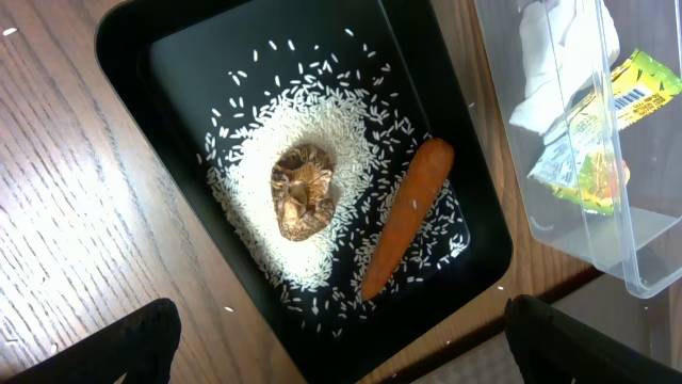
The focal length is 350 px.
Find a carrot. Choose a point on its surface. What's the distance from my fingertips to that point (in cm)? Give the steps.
Where the fingertips would meet: at (339, 315), depth ≈ 9.5 cm
Carrot: at (432, 161), depth ≈ 25.1 cm
Forward = object depth - fingertip depth = 25.1 - 9.5 = 15.6 cm
Right of the fingertips ≈ 6.5 cm
Down from the fingertips ≈ -5.6 cm
Straight-line distance = √(forward² + right² + down²) = √(15.6² + 6.5² + (-5.6)²) = 17.8 cm
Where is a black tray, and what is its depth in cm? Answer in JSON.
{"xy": [145, 33], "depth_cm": 19.6}
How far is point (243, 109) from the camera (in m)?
0.228
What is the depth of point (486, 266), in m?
0.290
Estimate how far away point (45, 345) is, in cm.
22.1
